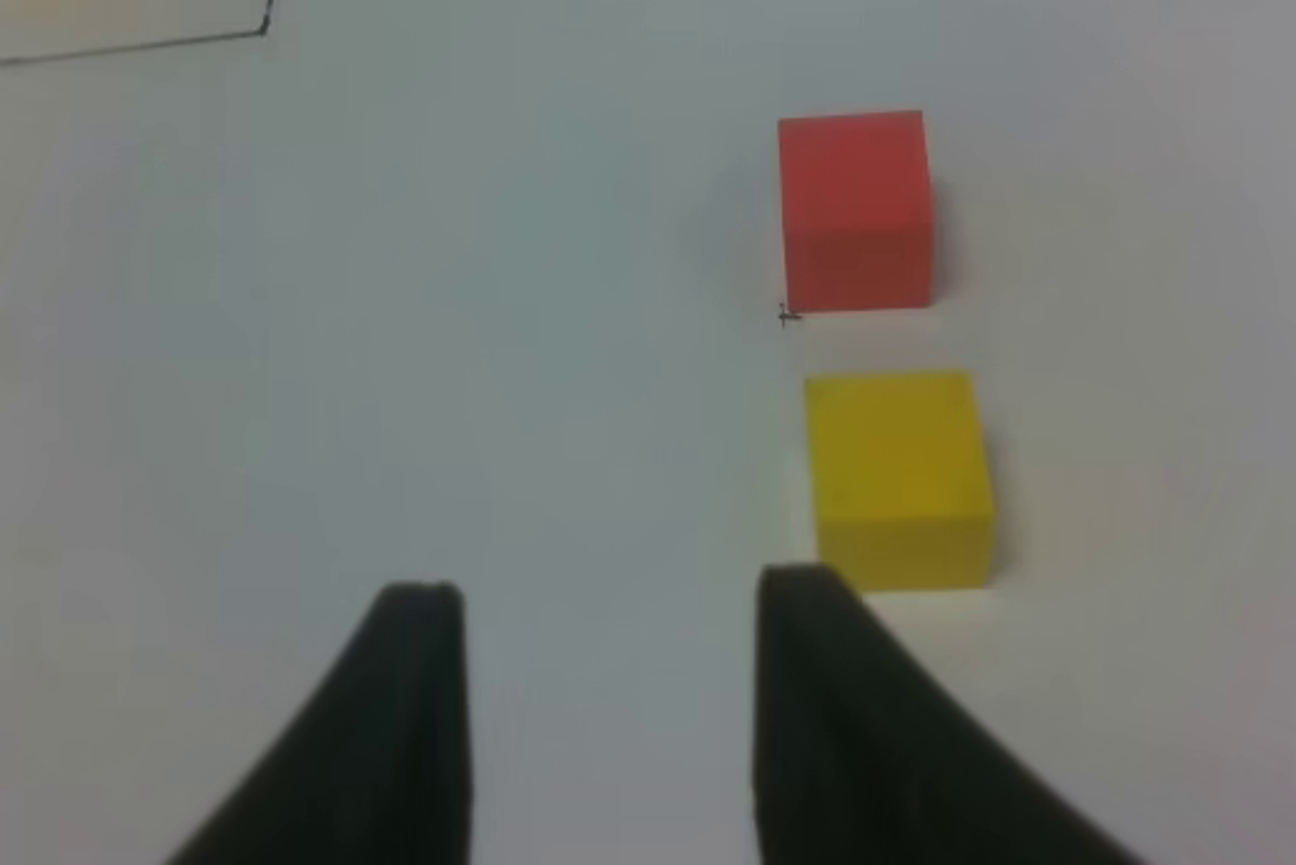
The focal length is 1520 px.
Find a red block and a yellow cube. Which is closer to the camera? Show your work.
Red block: pixel (856, 176), depth ≈ 41.4 cm
Yellow cube: pixel (906, 512), depth ≈ 35.4 cm
Depths: 35.4 < 41.4
Closer: yellow cube
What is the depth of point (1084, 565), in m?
0.377
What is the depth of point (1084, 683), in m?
0.358
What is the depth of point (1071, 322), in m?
0.422
